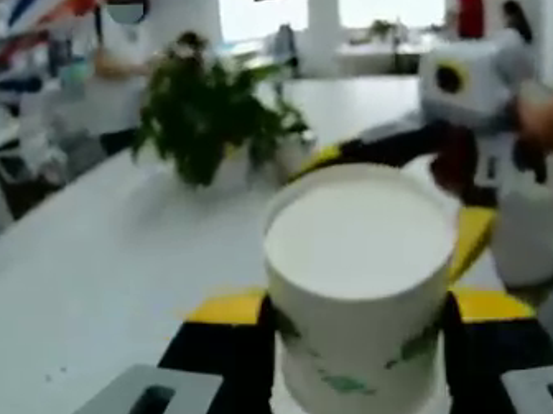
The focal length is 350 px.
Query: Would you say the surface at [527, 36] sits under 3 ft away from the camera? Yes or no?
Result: No.
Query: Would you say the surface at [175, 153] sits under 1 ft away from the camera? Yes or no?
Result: No.
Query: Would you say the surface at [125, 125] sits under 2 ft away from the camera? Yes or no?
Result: No.
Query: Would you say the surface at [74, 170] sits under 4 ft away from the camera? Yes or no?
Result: No.
